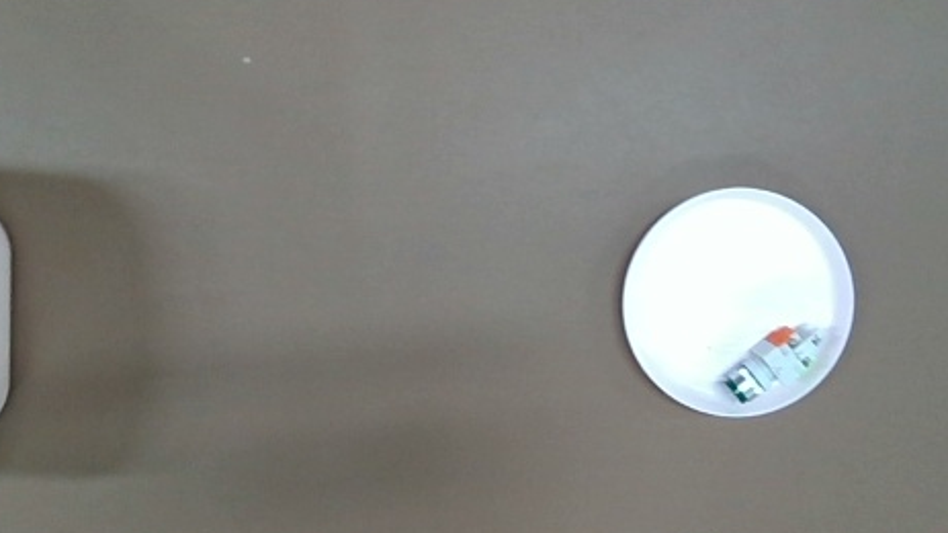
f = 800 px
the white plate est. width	18.4 cm
